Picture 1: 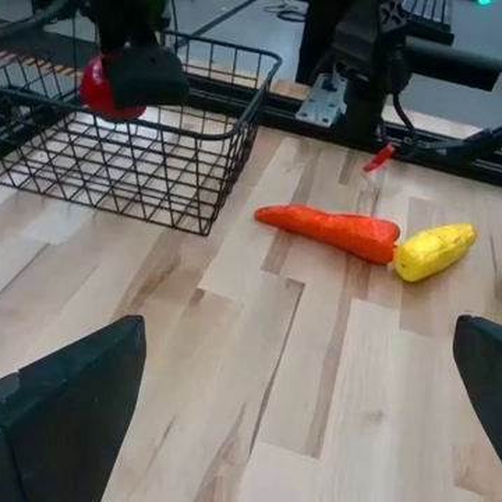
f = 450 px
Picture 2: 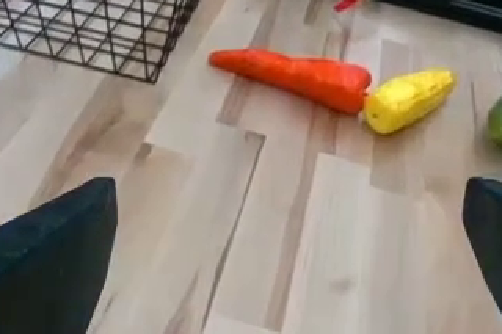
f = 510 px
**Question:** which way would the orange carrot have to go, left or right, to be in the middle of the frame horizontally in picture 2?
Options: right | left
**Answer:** left

